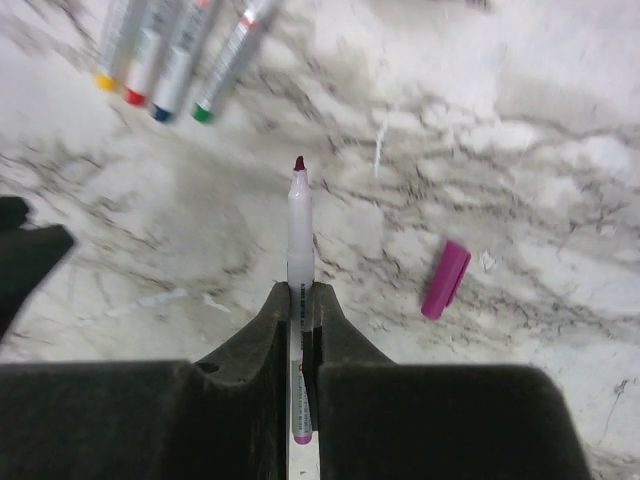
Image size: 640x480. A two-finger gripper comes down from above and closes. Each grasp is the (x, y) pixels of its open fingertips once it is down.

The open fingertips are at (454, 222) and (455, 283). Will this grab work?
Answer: No

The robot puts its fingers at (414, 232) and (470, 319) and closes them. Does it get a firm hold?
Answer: No

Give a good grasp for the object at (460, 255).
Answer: [[427, 323], [460, 226]]

